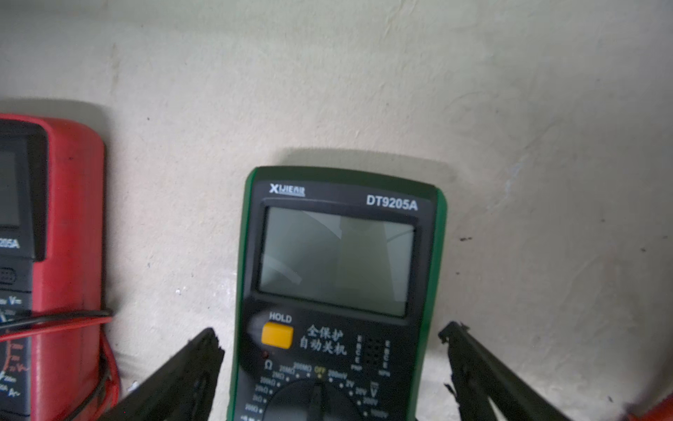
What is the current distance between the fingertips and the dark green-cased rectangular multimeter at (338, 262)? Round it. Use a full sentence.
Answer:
Measured at the fingertips, my distance to the dark green-cased rectangular multimeter at (338, 262) is 3 cm.
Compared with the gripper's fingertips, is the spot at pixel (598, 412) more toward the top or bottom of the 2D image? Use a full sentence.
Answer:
The spot at pixel (598, 412) is closer to the bottom edge than the gripper's fingertips.
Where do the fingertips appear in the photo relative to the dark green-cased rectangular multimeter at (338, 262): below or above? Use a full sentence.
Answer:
In the photo, the fingertips are below the dark green-cased rectangular multimeter at (338, 262).
